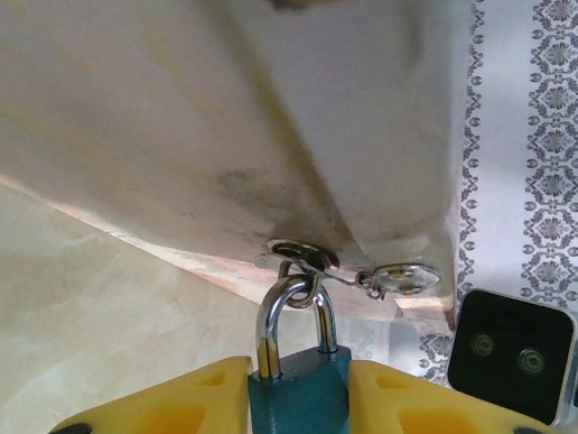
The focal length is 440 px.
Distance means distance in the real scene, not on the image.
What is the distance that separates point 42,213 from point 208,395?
0.056 meters

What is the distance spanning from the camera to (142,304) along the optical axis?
129mm

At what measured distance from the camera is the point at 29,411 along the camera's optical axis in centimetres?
9.6

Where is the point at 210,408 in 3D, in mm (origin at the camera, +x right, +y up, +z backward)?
(-12, -30, -70)

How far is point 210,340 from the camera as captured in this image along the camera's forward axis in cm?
16.5

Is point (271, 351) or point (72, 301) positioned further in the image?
point (72, 301)

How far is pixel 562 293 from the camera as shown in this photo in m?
0.586

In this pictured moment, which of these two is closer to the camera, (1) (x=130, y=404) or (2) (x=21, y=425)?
(1) (x=130, y=404)

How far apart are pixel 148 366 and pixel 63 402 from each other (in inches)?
1.20

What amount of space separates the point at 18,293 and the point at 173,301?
0.055 m

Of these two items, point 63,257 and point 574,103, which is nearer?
point 63,257

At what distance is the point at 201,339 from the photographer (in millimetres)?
160

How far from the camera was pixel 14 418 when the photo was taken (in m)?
0.092

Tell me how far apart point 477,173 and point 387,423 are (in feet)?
2.055

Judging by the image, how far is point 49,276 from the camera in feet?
0.327

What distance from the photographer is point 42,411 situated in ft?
0.324

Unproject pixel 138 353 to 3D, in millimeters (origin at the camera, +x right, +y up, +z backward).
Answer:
(-44, -40, -128)

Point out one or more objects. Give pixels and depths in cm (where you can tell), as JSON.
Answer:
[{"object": "small metal hasp", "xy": [303, 252], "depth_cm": 9.1}, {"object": "box", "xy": [170, 116]}, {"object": "padlock", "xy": [299, 424], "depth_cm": 8.5}]
